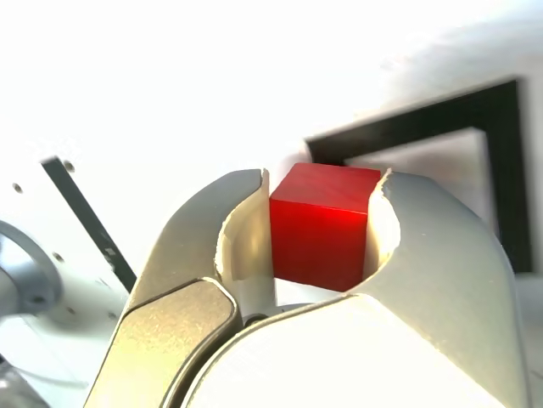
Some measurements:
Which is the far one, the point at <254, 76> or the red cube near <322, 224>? the point at <254, 76>
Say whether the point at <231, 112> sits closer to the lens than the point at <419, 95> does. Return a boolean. false
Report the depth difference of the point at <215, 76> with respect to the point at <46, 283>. -4.8in
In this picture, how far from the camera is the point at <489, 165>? 6.1in
